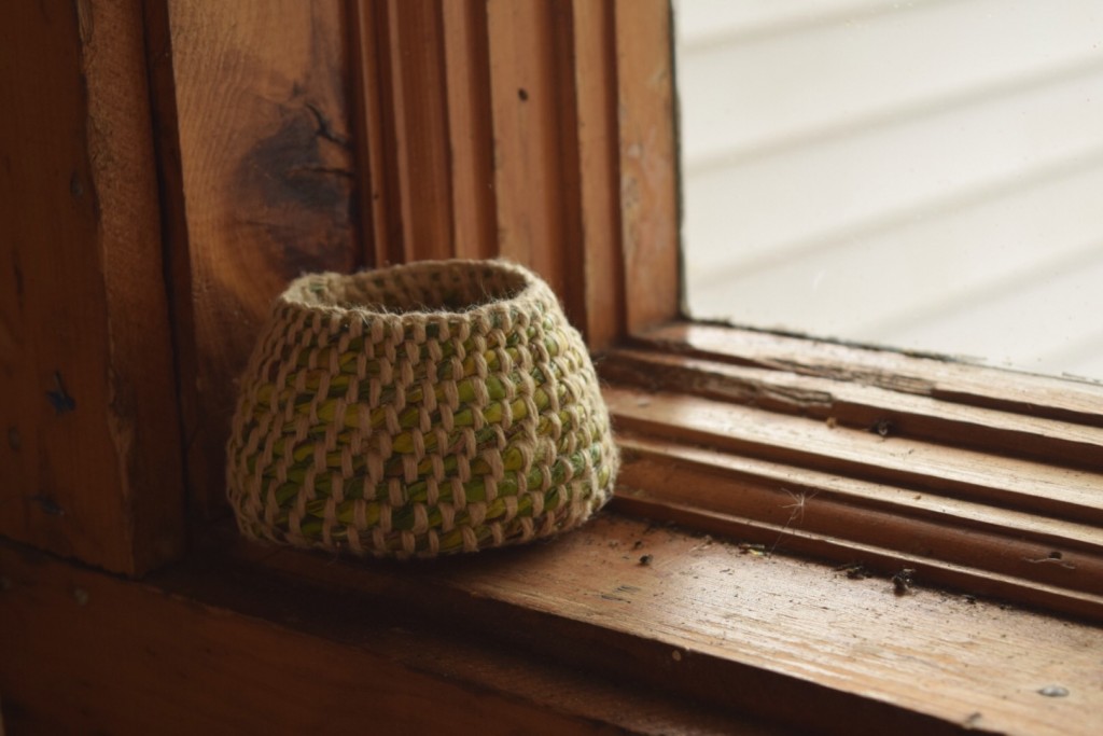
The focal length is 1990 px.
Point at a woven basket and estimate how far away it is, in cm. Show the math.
Position in the image: (419, 413)
Endpoints: (234, 429), (601, 400)
Size in pixels = sqrt((601 - 234)^2 + (429 - 400)^2) = 368 px
True size ≈ 9.5 cm
Distance from the camera = focal length * true size / size in pixels = 1990 * 9.5 / 368 = 51.4 cm
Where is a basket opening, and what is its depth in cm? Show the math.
Position in the image: (422, 288)
Endpoints: (304, 294), (526, 281)
Size in pixels = sqrt((526 - 304)^2 + (294 - 281)^2) = 222 px
True size ≈ 6.4 cm
Distance from the camera = focal length * true size / size in pixels = 1990 * 6.4 / 222 = 57.4 cm
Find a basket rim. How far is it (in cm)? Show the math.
Position in the image: (372, 311)
Endpoints: (279, 295), (548, 289)
Size in pixels = sqrt((548 - 279)^2 + (295 - 289)^2) = 269 px
True size ≈ 7.3 cm
Distance from the camera = focal length * true size / size in pixels = 1990 * 7.3 / 269 = 54.0 cm
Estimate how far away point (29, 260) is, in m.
0.569
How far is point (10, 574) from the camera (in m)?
0.607
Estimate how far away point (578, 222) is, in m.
0.624
